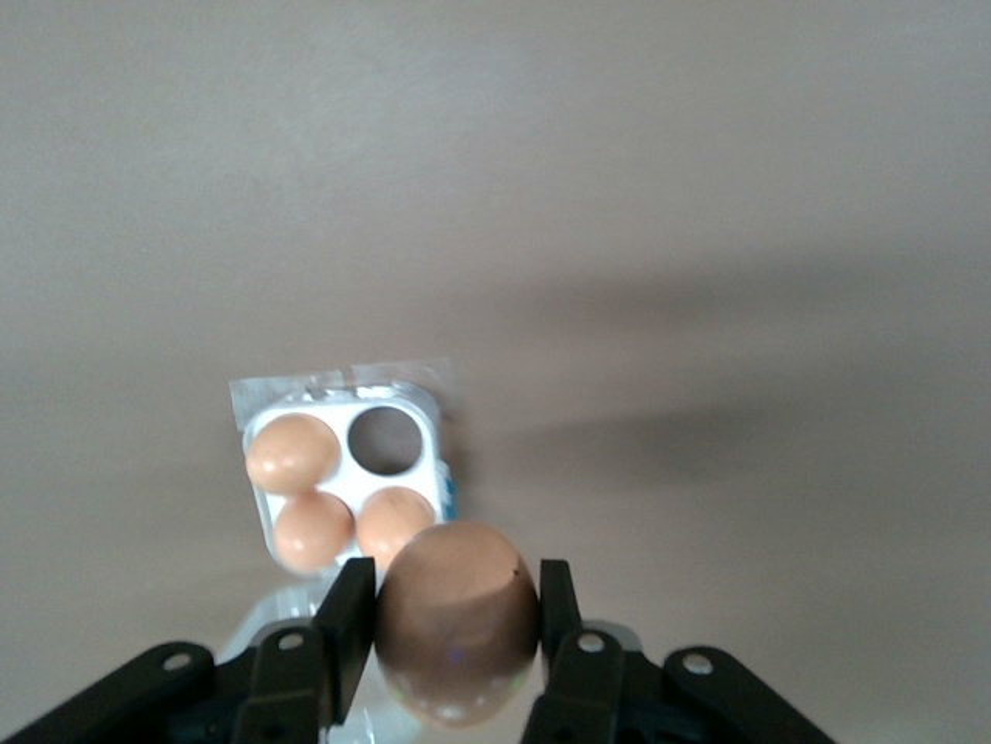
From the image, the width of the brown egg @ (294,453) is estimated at 1.8 inches.
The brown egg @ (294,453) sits 11.9 inches from the camera.
